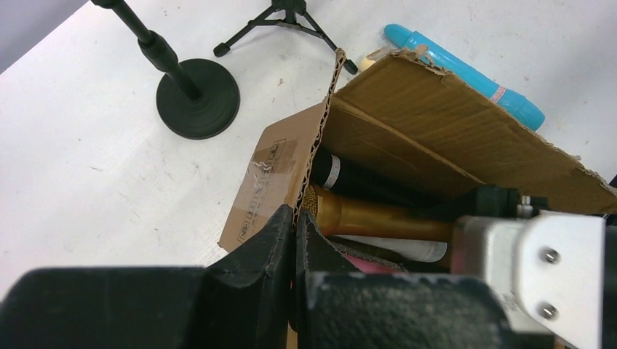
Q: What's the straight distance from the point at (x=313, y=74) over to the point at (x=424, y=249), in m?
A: ~0.271 m
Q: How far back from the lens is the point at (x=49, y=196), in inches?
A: ~16.0 in
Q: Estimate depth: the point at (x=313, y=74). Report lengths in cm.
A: ~43.5 cm
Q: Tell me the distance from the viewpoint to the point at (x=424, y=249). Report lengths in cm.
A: ~30.6 cm
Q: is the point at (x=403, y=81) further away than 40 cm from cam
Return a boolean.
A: false
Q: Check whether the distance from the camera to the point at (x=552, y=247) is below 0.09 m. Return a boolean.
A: false
